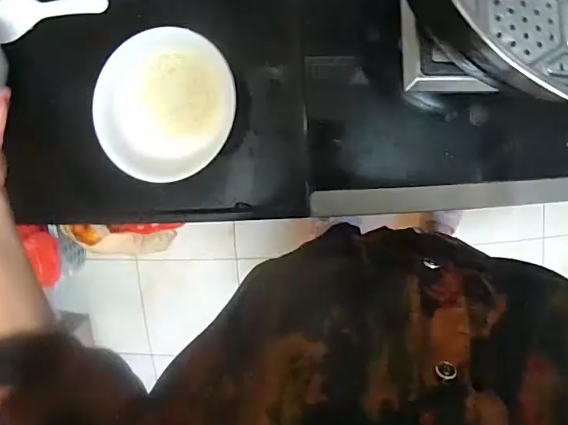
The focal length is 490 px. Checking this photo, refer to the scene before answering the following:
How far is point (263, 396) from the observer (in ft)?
0.846

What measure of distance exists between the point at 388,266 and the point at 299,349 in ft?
0.297

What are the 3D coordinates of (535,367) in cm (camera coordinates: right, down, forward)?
(13.9, 9.4, 24.6)

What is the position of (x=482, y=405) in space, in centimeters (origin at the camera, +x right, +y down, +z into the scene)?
(10.0, 10.6, 23.3)

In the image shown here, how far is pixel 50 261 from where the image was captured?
106.5 centimetres

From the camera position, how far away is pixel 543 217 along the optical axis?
125.7cm

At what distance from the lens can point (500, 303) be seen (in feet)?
0.948

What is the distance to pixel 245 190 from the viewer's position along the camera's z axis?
1.837ft

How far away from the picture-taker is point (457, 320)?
0.930 ft

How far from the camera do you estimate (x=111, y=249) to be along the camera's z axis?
1.158 metres

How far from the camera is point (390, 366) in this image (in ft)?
0.872

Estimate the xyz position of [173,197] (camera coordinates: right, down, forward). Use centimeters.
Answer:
(-13.0, -1.6, 57.2)

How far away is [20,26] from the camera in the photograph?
0.492 meters
